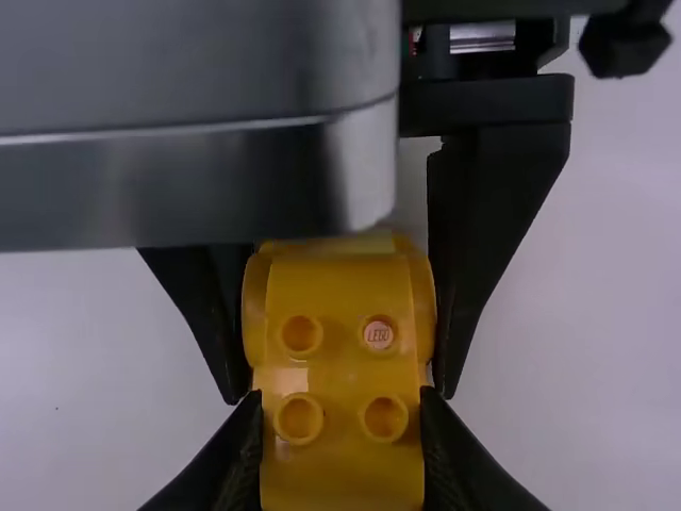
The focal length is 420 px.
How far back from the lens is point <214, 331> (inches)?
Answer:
4.4 in
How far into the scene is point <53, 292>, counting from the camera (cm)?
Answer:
15.1 cm
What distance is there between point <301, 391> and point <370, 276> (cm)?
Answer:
2.9 cm
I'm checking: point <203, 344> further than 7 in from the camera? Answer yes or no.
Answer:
No
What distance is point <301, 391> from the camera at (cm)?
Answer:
8.5 cm
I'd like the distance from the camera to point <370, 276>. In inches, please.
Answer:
3.7 in
